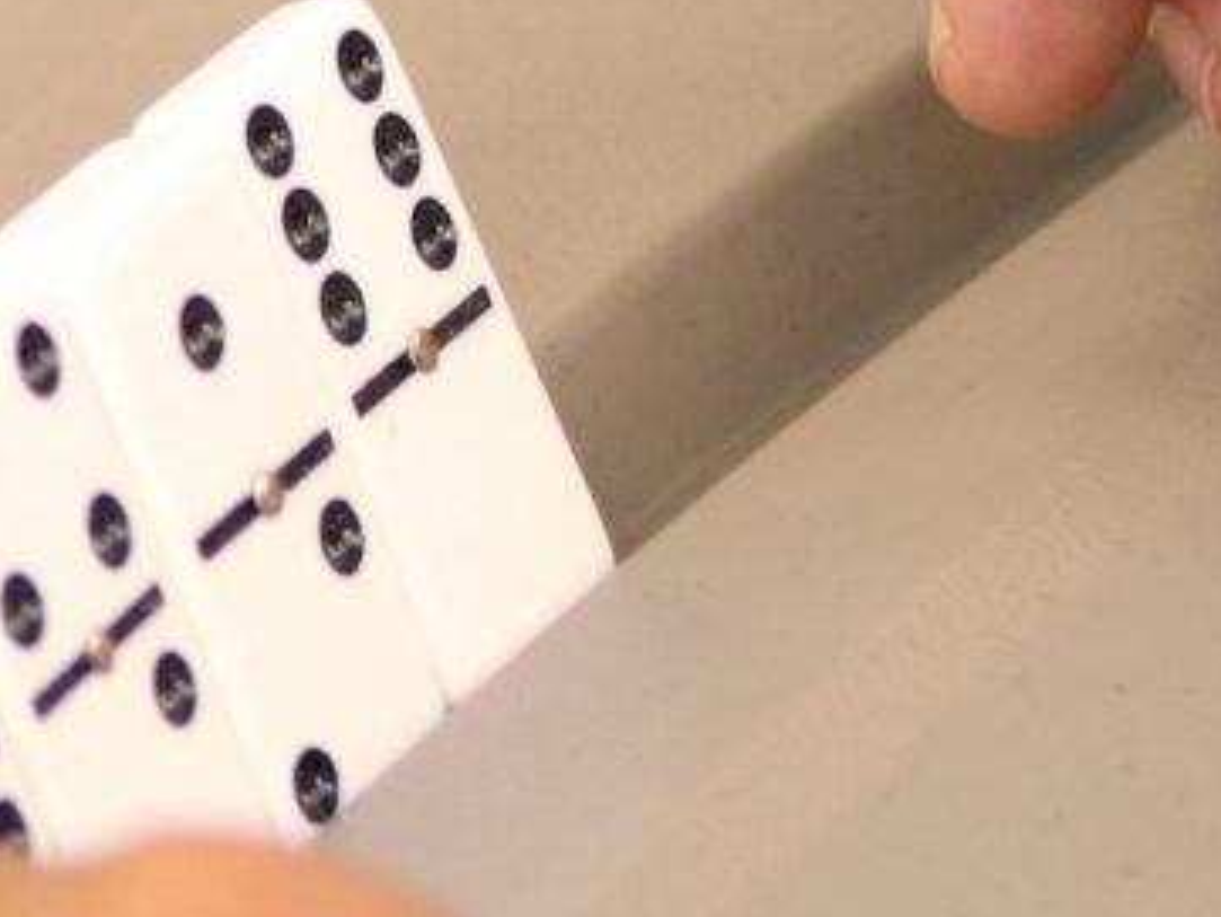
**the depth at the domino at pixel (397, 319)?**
427 millimetres or so.

